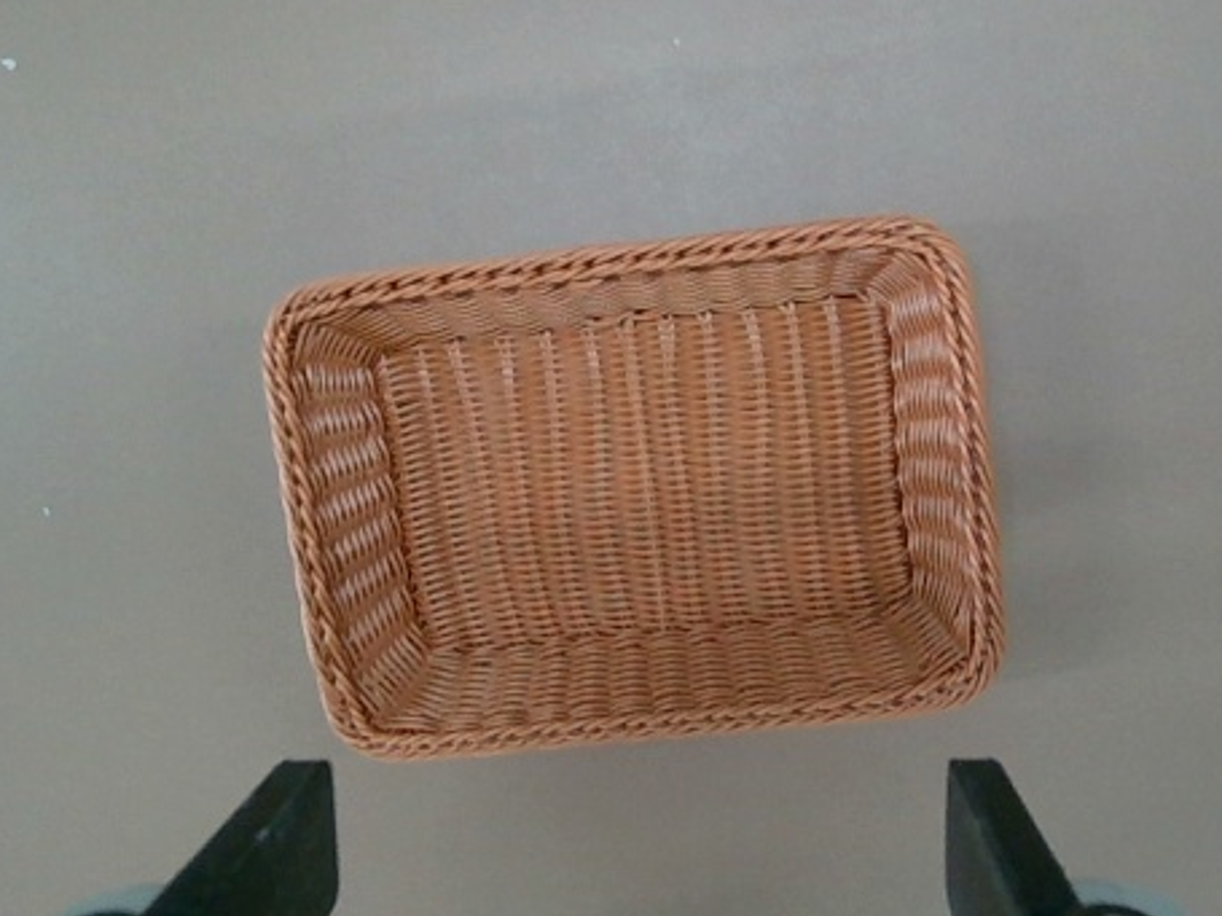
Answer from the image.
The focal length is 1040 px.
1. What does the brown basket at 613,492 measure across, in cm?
24.3
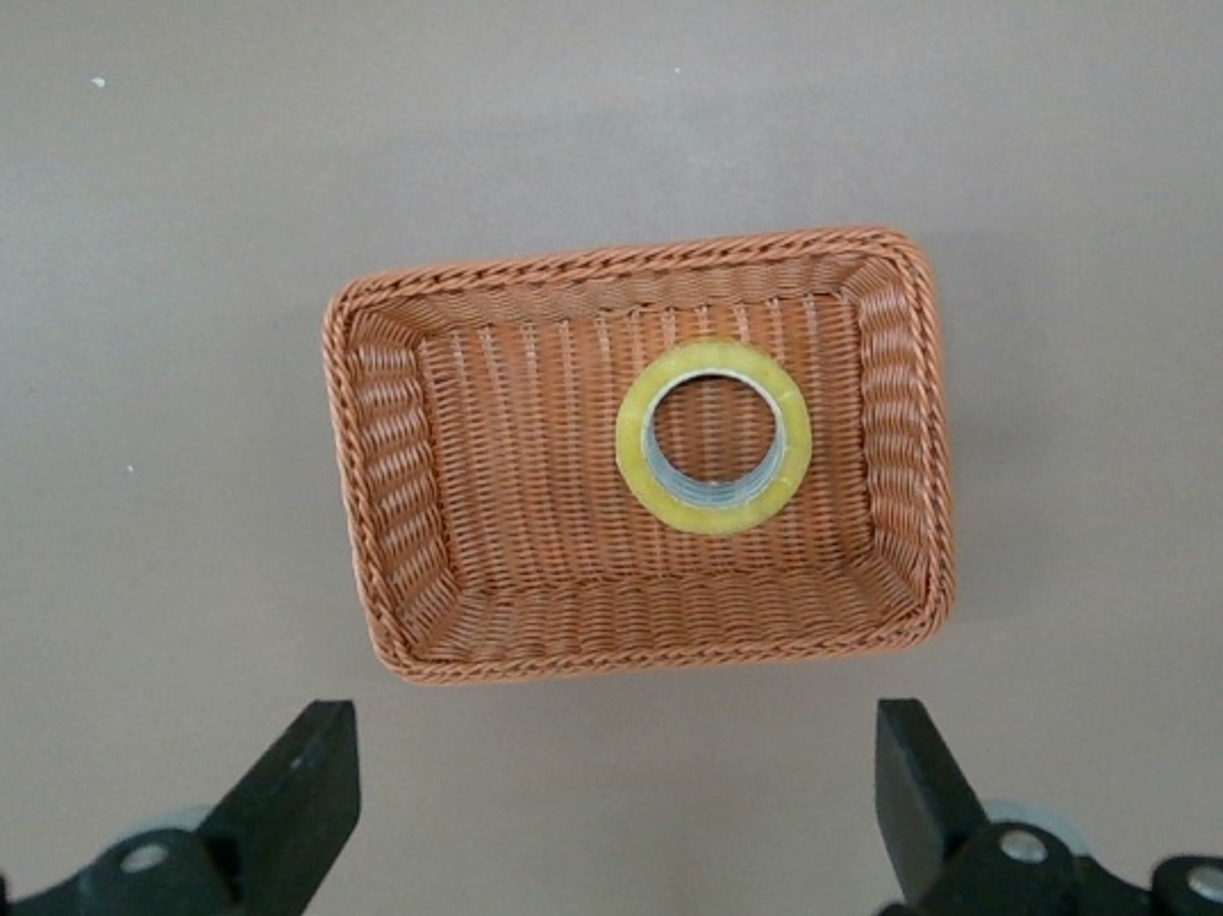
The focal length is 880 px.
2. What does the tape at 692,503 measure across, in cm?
11.1
